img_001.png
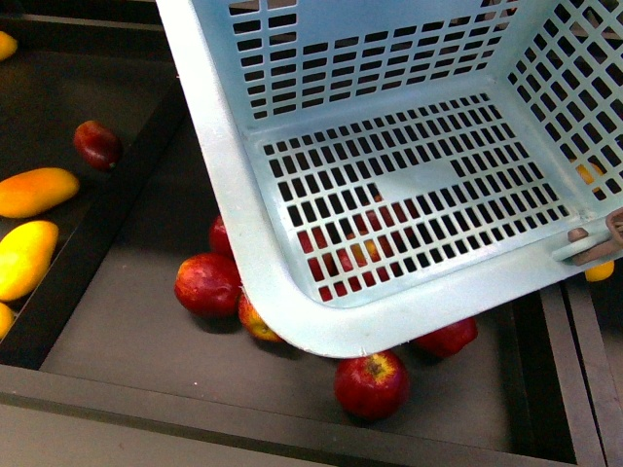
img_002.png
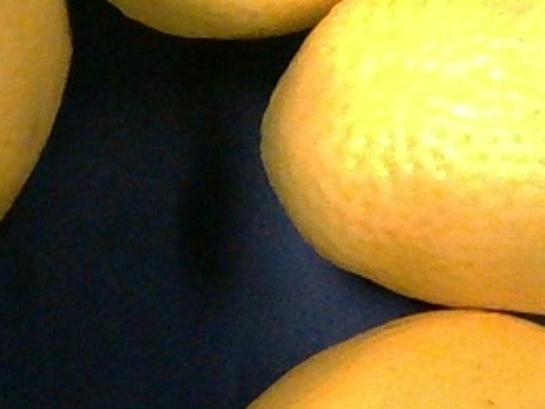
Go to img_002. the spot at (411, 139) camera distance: 12 centimeters
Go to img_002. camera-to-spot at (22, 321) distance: 16 centimeters
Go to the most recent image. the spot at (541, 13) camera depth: 12 centimeters
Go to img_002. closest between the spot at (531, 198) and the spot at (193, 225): the spot at (531, 198)
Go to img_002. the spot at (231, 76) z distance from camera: 16 centimeters
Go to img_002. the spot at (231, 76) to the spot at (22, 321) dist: 6 centimeters
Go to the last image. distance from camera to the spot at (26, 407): 16 centimeters
